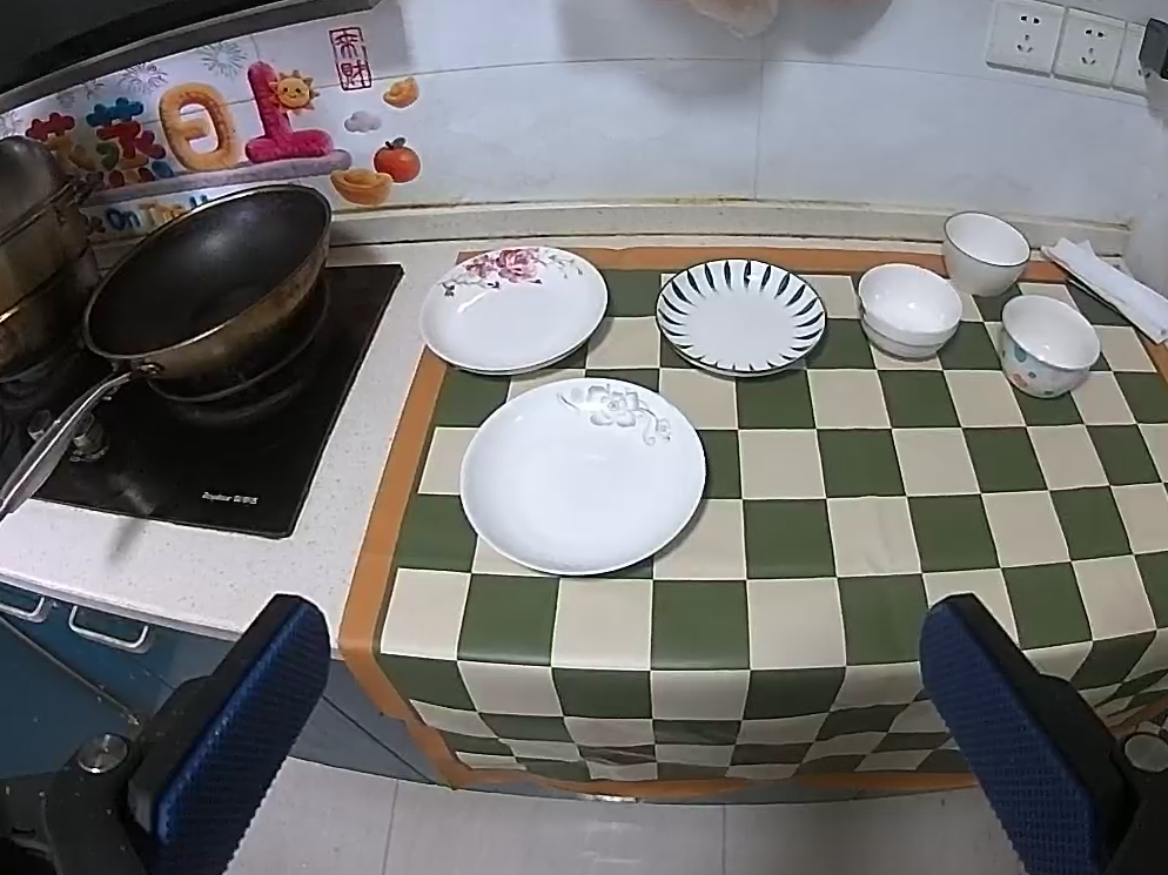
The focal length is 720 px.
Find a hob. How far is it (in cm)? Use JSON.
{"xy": [242, 460], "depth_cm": 67.4}
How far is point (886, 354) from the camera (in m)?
0.73
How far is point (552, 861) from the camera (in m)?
1.04
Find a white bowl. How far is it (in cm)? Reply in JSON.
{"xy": [985, 251], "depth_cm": 79.9}
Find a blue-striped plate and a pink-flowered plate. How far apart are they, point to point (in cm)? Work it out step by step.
Blue-striped plate: at (742, 316), depth ≈ 78.3 cm
Pink-flowered plate: at (515, 308), depth ≈ 81.3 cm
Difference in the image plane ≈ 25.3 cm
Depth difference = 81.3 - 78.3 = 3.0 cm
Total distance = √(difference in the image plane² + depth difference²) = √(25.3² + 3.0²) = 25.5 cm
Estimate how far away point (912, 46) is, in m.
0.70
